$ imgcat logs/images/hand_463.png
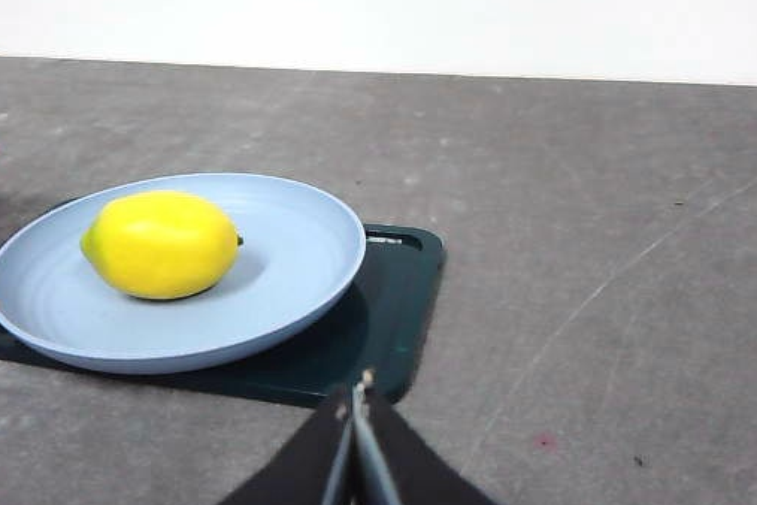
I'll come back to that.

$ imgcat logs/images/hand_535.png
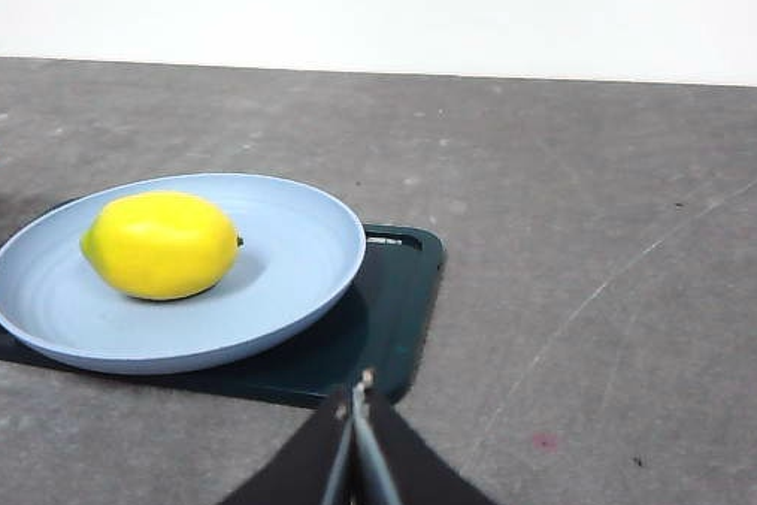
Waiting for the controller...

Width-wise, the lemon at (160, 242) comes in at 5.6 centimetres.
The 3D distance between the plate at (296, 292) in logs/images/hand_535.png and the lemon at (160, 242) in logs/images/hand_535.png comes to 7.6 centimetres.
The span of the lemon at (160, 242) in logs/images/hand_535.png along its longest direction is 7.9 centimetres.
